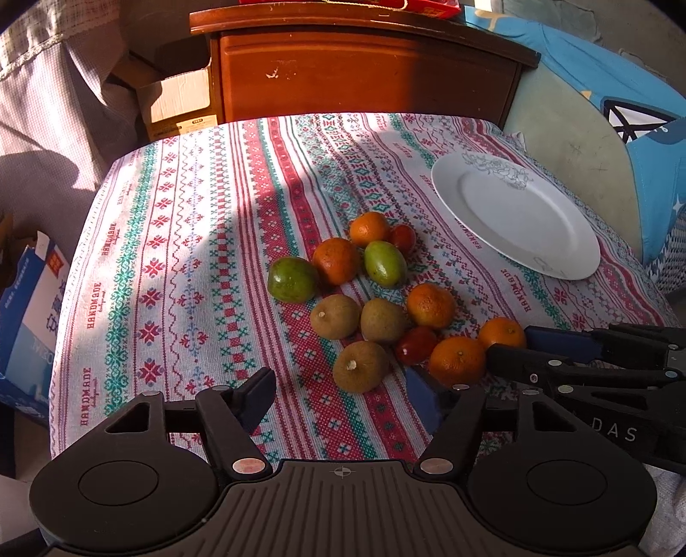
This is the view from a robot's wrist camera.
### Which way, left or right, should the brown round fruit at 334,318 be dragged across the image to reach the white plate at 518,213?
Right.

### Which horizontal direction in the frame leads the patterned cloth at 167,306 to the white plate at 518,213?
Right.

### In this wrist-camera image, is the white plate at 518,213 closer to the camera than the brown round fruit at 334,318 or farther from it?
Farther.

### The gripper's maximum opening is 4 cm. Is the brown round fruit at 334,318 narrow enough to go between the fingers?
Yes.

### in the picture, is the white plate at 518,213 down or up relative to the brown round fruit at 334,318?
Up.

### compared to the white plate at 518,213, is the patterned cloth at 167,306 closer to or farther from the camera?
Closer.

### Using the white plate at 518,213 as the origin, is the patterned cloth at 167,306 up or down along the image's vertical axis?
Down.

